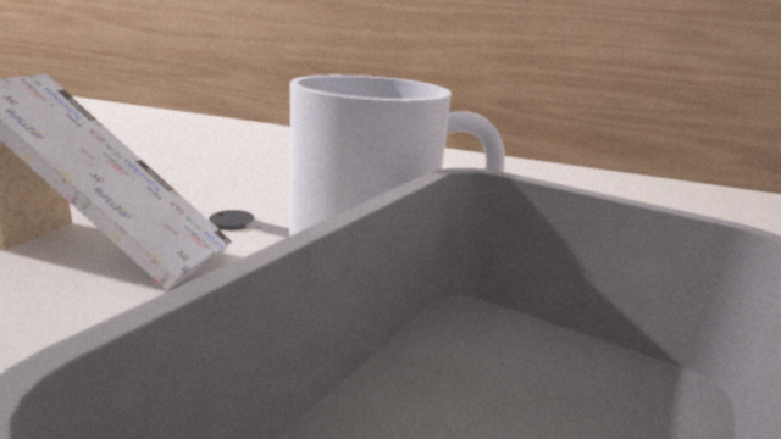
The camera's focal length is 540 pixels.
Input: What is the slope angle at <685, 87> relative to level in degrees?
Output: 90
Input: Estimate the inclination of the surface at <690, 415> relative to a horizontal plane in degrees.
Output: 0
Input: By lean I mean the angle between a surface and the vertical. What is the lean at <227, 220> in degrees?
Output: 88
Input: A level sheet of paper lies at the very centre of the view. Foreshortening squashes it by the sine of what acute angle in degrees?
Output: 21
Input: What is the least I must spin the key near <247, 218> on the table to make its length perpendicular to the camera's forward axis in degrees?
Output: 30
